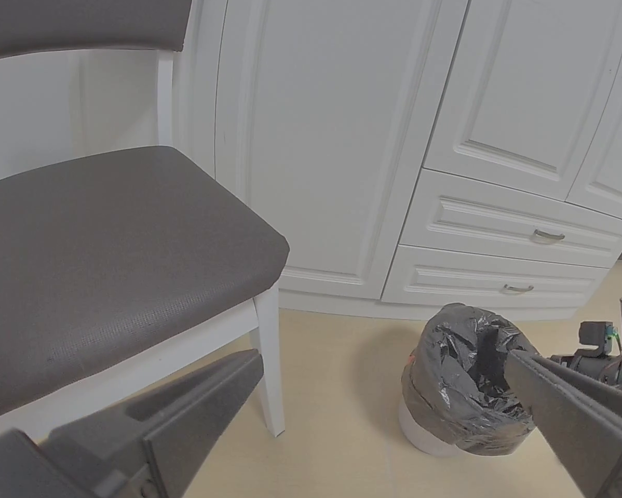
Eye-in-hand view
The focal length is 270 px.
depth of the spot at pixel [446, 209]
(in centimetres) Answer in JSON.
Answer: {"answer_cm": 51.0}
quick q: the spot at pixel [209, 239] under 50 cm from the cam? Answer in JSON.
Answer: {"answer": true}
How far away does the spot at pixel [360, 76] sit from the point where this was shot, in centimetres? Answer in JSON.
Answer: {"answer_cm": 39.2}
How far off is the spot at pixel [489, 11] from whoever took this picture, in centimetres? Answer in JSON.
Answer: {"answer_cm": 28.0}
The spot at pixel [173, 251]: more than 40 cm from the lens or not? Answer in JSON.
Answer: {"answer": false}
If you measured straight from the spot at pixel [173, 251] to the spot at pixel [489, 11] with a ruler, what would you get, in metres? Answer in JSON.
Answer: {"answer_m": 0.566}
